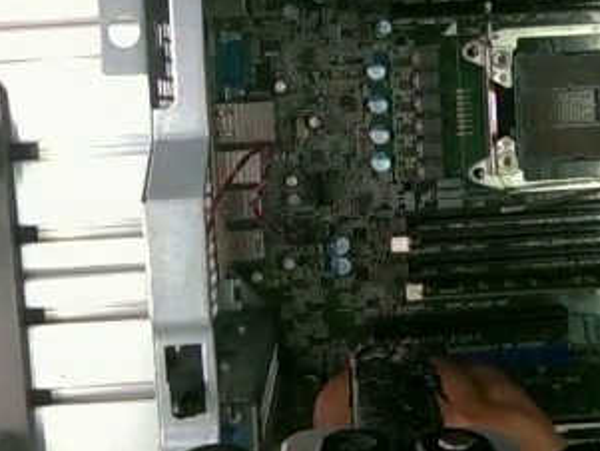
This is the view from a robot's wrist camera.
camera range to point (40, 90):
37.8 cm
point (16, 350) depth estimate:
39.1 cm
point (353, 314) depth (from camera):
36.7 cm
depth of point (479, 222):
35.6 cm
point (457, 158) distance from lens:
35.4 cm
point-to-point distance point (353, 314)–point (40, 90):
18.2 cm
